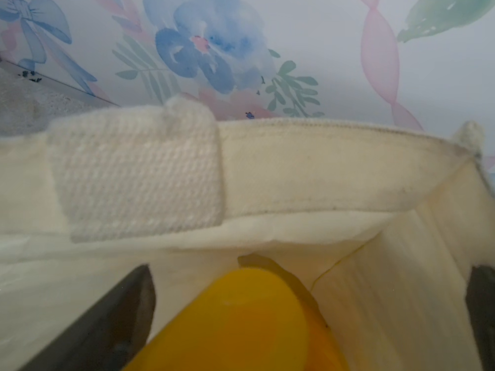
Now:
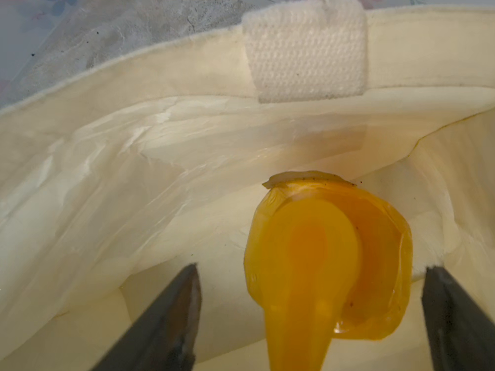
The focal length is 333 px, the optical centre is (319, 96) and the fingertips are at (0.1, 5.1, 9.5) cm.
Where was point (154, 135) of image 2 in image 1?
out of view
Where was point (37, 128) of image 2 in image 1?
out of view
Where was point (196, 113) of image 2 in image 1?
out of view
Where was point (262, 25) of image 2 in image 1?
[77, 135]
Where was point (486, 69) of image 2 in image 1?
[357, 190]
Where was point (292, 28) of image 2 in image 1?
[120, 140]
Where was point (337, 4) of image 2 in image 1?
[181, 112]
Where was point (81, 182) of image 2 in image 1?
out of view
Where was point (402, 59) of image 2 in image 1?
[266, 179]
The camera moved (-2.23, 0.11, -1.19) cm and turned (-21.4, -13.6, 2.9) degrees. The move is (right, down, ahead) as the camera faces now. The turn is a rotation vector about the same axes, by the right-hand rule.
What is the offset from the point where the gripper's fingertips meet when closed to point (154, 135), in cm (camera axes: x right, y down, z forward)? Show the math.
In image 1: out of view, so can't triangulate
Estimated depth ≈ 15.9 cm
Right of the camera = (x - centre x) * depth / focal length = (154 - 319) * 15.9 / 333 = -7.9 cm
Down from the camera = (y - centre y) * depth / focal length = (135 - 96) * 15.9 / 333 = 1.9 cm
Offset = (right, down, depth) - fingertips = (-7.9, 1.9, 15.9) - (0.1, 5.1, 9.5) = (-8.0, -3.2, 6.4) cm
Between the fingers? no
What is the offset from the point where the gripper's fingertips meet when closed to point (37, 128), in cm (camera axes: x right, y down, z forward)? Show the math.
In image 1: out of view, so can't triangulate
Estimated depth ≈ 11.9 cm
Right of the camera = (x - centre x) * depth / focal length = (37 - 319) * 11.9 / 333 = -10.1 cm
Down from the camera = (y - centre y) * depth / focal length = (128 - 96) * 11.9 / 333 = 1.1 cm
Offset = (right, down, depth) - fingertips = (-10.1, 1.1, 11.9) - (0.1, 5.1, 9.5) = (-10.2, -4.0, 2.4) cm
Between the fingers? no
